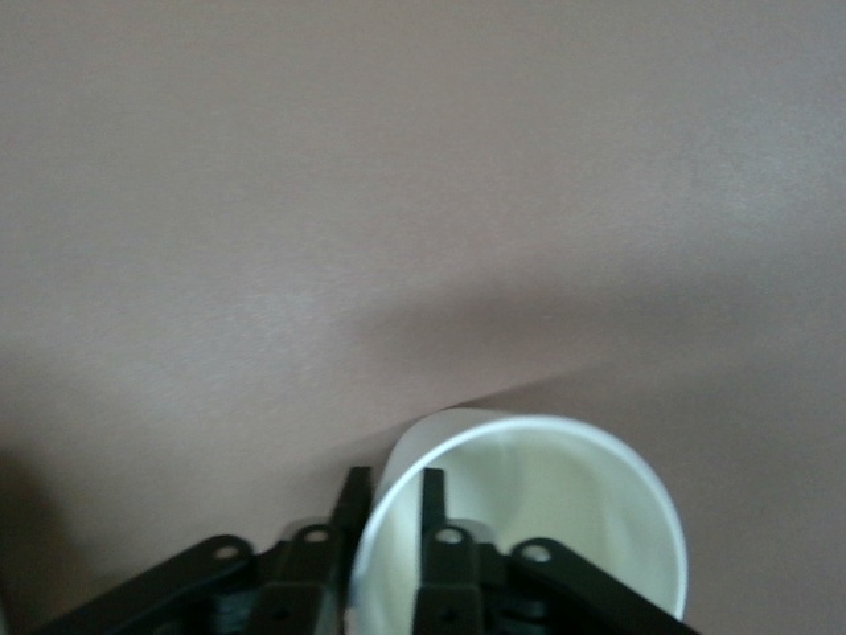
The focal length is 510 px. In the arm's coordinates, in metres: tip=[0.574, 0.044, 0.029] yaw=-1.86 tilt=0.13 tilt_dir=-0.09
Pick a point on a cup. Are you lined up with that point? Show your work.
Cup: at (526, 475)
Going straight down, the gripper lands at: (400, 496)
Offset right in the picture ≈ 0.046 m
Offset up in the picture ≈ 0.006 m
Picture right, in the arm's axes = (cos(yaw), sin(yaw)) = (cos(-1.86), sin(-1.86)) = (-0.285, -0.958)
Picture up, in the arm's axes = (-sin(yaw), cos(yaw)) = (0.958, -0.285)
Move = offset right * picture right + offset up * picture up = 0.046 * (-0.285, -0.958) + 0.006 * (0.958, -0.285) = (-0.007, -0.046) m
New position = tip + move = (0.574, 0.044) + (-0.007, -0.046) = (0.567, -0.002) m
Length of the move = sqrt((-0.007)^2 + (-0.046)^2) = 0.047 m
Lined up (within 0.02 m)? 0.047 >= 0.02, so no
